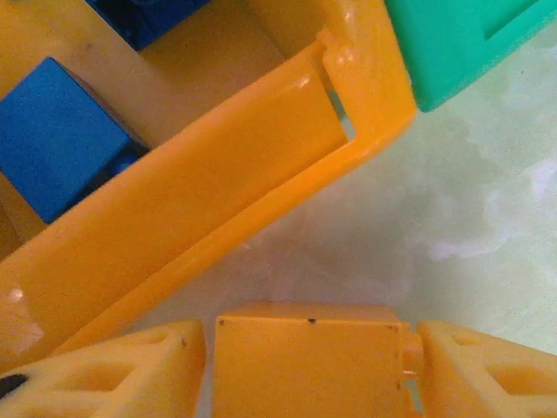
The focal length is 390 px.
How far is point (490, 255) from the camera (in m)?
0.106
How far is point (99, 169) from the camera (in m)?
0.103
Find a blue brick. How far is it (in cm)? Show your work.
Location: (56, 144)
Edges: (12, 183), (98, 102)
Apparent size = √((98 - 12)² + (183 - 102)²) = 118 px
Physical size ≈ 3.2 cm
Depth = focal length · physical size / apparent size = 390 · 3.2 / 118 = 10.6 cm
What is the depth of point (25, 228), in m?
0.118
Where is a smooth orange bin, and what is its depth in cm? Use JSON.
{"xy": [291, 37], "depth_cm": 9.6}
